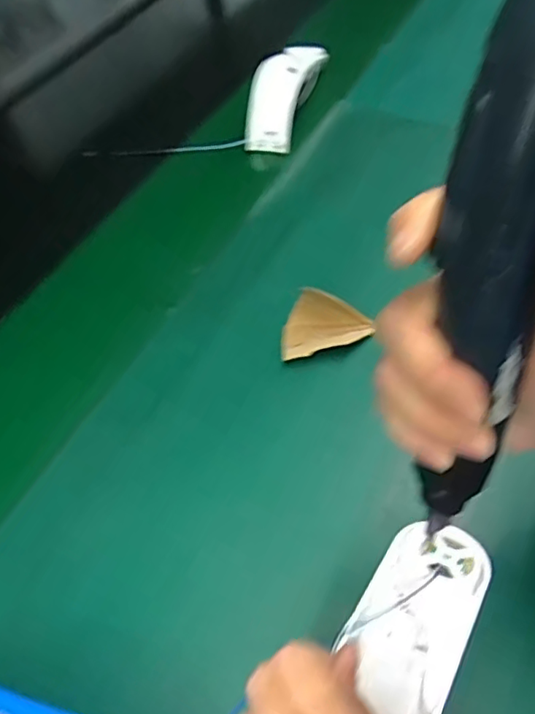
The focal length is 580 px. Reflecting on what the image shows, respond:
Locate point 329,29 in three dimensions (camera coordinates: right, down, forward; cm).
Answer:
(12.6, -65.9, 117.5)

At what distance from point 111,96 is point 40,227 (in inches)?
19.14

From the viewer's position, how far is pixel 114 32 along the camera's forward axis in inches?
65.99

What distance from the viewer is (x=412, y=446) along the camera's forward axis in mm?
209

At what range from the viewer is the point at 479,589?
0.29 metres

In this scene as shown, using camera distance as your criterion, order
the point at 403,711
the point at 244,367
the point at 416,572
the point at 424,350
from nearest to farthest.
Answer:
the point at 424,350
the point at 403,711
the point at 416,572
the point at 244,367

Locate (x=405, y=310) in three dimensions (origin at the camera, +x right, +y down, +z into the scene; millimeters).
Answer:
(48, -16, 197)

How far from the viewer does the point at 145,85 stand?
5.978ft

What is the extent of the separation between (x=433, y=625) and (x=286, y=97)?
19.99 inches

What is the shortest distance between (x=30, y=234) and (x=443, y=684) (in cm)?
197.7

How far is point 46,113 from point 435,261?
2.23 m

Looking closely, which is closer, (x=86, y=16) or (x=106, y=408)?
(x=106, y=408)

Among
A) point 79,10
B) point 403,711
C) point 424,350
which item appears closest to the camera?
point 424,350

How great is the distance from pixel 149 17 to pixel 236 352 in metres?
1.49

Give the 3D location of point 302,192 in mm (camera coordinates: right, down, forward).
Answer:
(32, -150, 531)

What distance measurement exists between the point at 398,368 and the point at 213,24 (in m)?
1.46

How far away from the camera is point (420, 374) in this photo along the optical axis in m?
0.19

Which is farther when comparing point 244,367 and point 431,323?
point 244,367

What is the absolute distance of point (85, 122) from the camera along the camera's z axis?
2051 mm

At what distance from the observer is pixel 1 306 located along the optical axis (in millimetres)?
1958

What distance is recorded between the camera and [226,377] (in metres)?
0.44

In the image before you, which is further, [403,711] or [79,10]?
[79,10]

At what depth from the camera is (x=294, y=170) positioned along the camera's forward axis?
0.52 m
